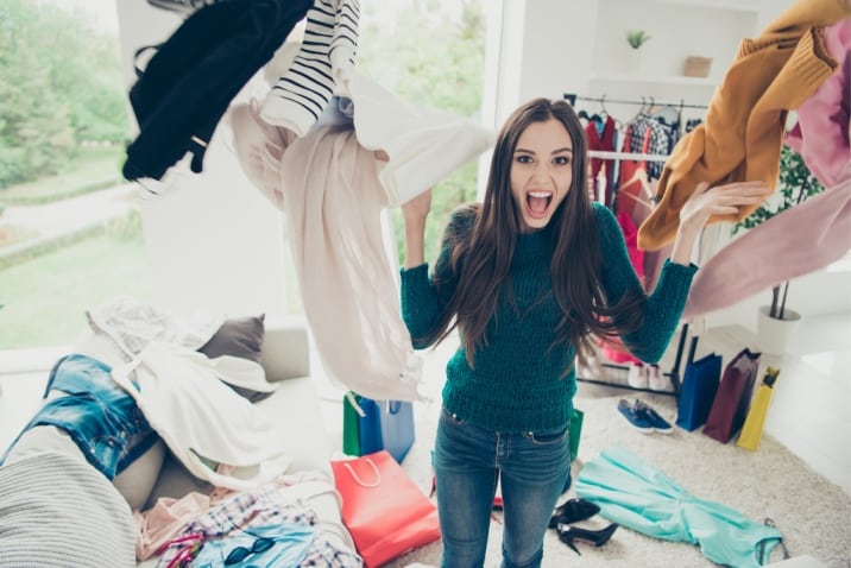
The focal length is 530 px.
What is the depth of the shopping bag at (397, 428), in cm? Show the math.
Edges: (396, 401), (400, 464)
True size across the line of sight ≈ 26.8 cm
Apparent size = sqrt((400 - 396)^2 + (464 - 401)^2) = 63 px
Distance from the camera = focal length * true size / apparent size = 530 * 26.8 / 63 = 225.5 cm
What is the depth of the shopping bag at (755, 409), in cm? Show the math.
Edges: (776, 367), (745, 450)
True size across the line of sight ≈ 38.9 cm
Apparent size = sqrt((776 - 745)^2 + (450 - 367)^2) = 89 px
Distance from the camera = focal length * true size / apparent size = 530 * 38.9 / 89 = 231.7 cm
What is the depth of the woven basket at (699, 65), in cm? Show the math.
Edges: (682, 67), (711, 67)
True size across the line of sight ≈ 15.5 cm
Apparent size = 711 - 682 = 29 px
Distance from the camera = focal length * true size / apparent size = 530 * 15.5 / 29 = 283.3 cm
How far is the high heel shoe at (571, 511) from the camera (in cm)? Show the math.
Edges: (549, 524), (600, 509)
True size across the line of sight ≈ 19.9 cm
Apparent size = sqrt((600 - 549)^2 + (524 - 509)^2) = 53 px
Distance from the camera = focal length * true size / apparent size = 530 * 19.9 / 53 = 199.0 cm
